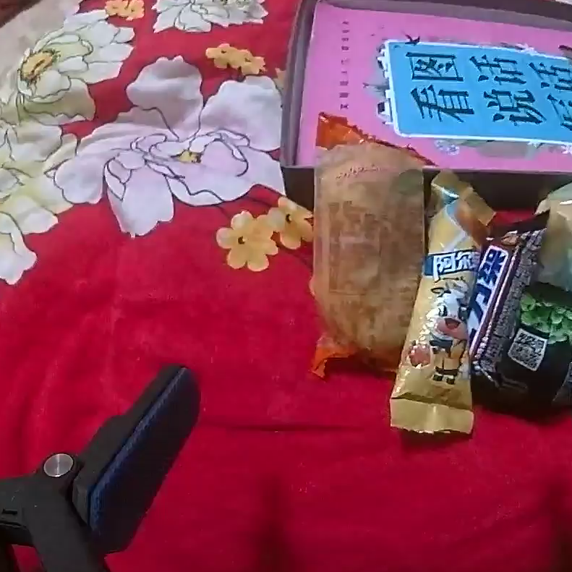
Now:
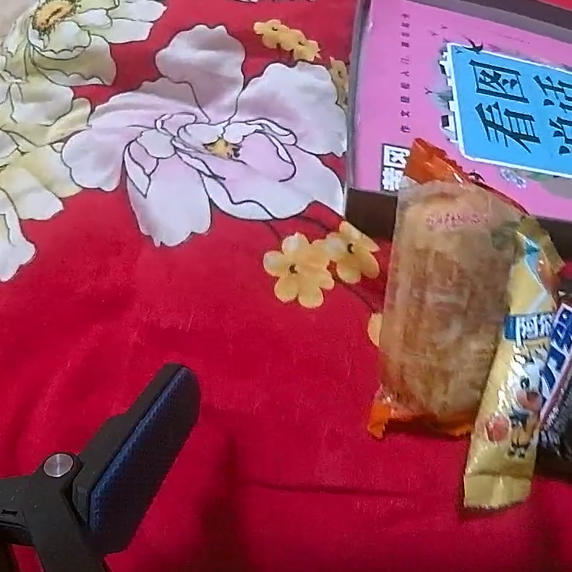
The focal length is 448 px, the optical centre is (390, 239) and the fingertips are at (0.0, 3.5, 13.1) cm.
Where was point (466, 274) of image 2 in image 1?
[374, 218]
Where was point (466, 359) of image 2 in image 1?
[390, 296]
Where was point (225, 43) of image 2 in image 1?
[185, 70]
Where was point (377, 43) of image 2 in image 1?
[318, 51]
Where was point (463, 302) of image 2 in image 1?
[375, 243]
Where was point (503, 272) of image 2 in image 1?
[414, 217]
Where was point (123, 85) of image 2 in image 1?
[102, 118]
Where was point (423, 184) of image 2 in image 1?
[331, 149]
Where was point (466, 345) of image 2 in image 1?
[386, 283]
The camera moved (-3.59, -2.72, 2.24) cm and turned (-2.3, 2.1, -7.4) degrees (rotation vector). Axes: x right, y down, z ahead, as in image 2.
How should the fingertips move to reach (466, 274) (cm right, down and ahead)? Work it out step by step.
In image 1: (374, 218)
Lens distortion: small
Corrected for the turn = (374, 218) rotated by (2.3, -2.1, 7.4) degrees = (362, 197)
Parallax in x = 362 - 466 = -104 px
Pixels from centre = 362 - 390 = -28 px
Depth = (focal length * move right - pixels from centre * move ahead) / parallax = (448 * (-3.59) - (-28) * 2.24) / (-104) = (-1608.32 - (-62.72)) / (-104) = -1545.6 / (-104) = 14.9 cm
Right of the camera = (x - centre x) * depth / focal length = (466 - 390) * 14.9 / 448 = 2.5 cm
Down from the camera = (y - centre y) * depth / focal length = (274 - 239) * 14.9 / 448 = 1.2 cm
From the fingertips = (right, down, depth) - fingertips = (2.5, 1.2, 14.9) - (0.0, 3.5, 13.1) = (2.5, -2.3, 1.8) cm
Between the fingers? no
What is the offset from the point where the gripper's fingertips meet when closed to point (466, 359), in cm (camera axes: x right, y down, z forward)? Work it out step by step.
In image 1: (390, 296)
Lens distortion: small
Corrected for the turn = (390, 296) rotated by (2.3, -2.1, 7.4) degrees = (367, 276)
Parallax in x = 367 - 466 = -99 px
Pixels from centre = 367 - 390 = -23 px
Depth = (focal length * move right - pixels from centre * move ahead) / parallax = (448 * (-3.59) - (-23) * 2.24) / (-99) = (-1608.32 - (-51.52)) / (-99) = -1556.8 / (-99) = 15.7 cm
Right of the camera ≈ 2.8 cm
Down from the camera ≈ 4.4 cm
From the fingertips = (right, down, depth) - fingertips = (2.8, 4.4, 15.7) - (0.0, 3.5, 13.1) = (2.8, 0.9, 2.6) cm
Between the fingers? no
